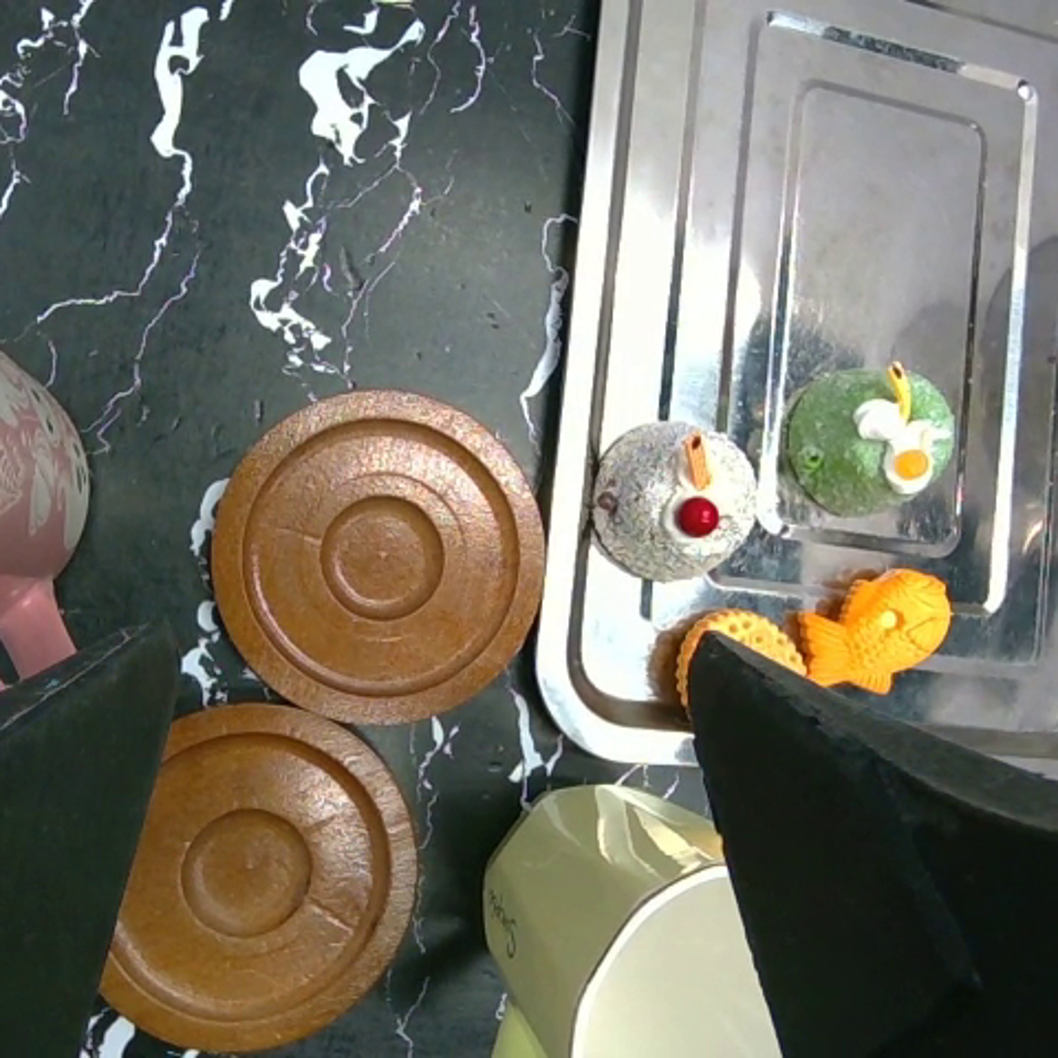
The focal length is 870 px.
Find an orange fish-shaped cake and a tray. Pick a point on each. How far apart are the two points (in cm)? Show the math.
Orange fish-shaped cake: at (898, 616), depth: about 31.1 cm
Tray: at (834, 186), depth: about 33.1 cm
Offset in the image plane: about 16.5 cm
Depth offset = 33.1 - 31.1 = 2.0 cm
Total distance = sqrt(offset in the image plane^2 + depth offset^2) = sqrt(16.5^2 + 2.0^2) = 16.6 cm
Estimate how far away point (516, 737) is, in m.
0.300
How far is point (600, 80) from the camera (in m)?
0.305
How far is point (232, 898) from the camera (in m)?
0.273
